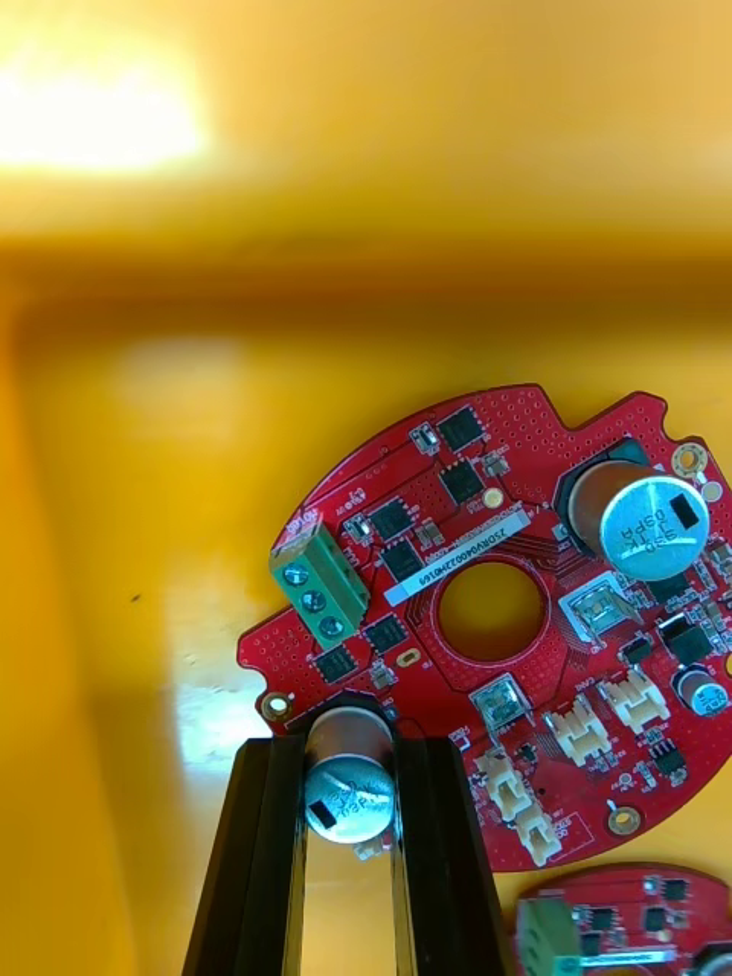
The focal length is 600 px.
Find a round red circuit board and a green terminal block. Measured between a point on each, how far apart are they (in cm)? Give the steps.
Round red circuit board: at (441, 510), depth ~ 11.0 cm
Green terminal block: at (319, 568), depth ~ 10.4 cm
Offset in the image plane ~ 2.4 cm
Depth offset = 11.0 - 10.4 = 0.6 cm
Distance = sqrt(offset in the image plane**2 + depth offset**2) = sqrt(2.4**2 + 0.6**2) = 2.5 cm
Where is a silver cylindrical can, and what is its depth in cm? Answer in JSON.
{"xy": [351, 795], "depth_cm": 9.6}
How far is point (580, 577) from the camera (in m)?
0.112
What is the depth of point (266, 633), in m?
0.115
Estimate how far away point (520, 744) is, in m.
0.119
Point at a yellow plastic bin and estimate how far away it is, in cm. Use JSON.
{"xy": [168, 502], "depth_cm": 10.9}
